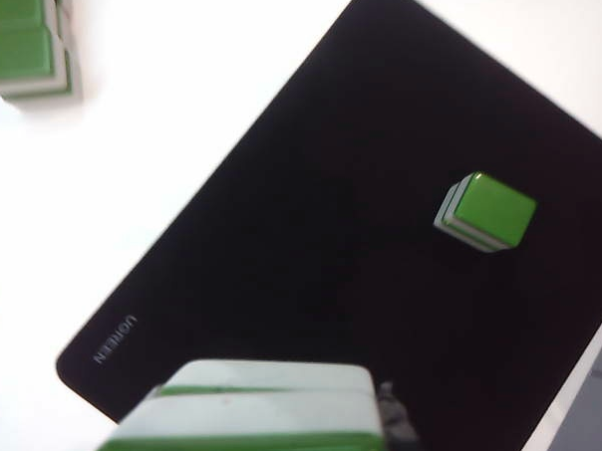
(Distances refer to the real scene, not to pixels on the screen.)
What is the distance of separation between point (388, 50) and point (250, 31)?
0.336 ft

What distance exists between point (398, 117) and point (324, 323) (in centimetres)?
15.7

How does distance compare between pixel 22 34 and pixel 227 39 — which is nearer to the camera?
pixel 22 34

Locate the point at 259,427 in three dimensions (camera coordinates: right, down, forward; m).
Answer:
(-0.006, 0.031, 0.071)

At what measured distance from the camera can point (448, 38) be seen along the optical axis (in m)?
0.34

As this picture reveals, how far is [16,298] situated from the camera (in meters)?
0.30

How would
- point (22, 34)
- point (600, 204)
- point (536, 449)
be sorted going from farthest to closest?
point (600, 204)
point (536, 449)
point (22, 34)

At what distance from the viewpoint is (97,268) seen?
12.14 inches

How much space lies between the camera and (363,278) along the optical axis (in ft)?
1.03

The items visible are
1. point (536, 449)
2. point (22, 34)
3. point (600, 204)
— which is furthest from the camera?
point (600, 204)

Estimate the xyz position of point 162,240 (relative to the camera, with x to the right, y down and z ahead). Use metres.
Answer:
(-0.093, 0.010, 0.309)

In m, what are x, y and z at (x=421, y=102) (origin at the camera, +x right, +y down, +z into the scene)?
(0.089, -0.091, 0.333)

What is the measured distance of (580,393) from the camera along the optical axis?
316mm

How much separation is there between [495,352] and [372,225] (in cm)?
12.4

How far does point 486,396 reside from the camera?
310mm

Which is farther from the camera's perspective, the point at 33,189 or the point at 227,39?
the point at 227,39

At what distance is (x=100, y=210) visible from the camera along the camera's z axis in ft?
1.03

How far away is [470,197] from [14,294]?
30.2 centimetres

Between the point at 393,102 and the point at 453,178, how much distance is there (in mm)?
72

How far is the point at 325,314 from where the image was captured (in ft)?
1.02

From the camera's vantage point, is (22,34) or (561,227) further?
(561,227)

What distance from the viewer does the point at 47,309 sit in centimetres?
30.3

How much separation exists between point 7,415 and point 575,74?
18.44 inches
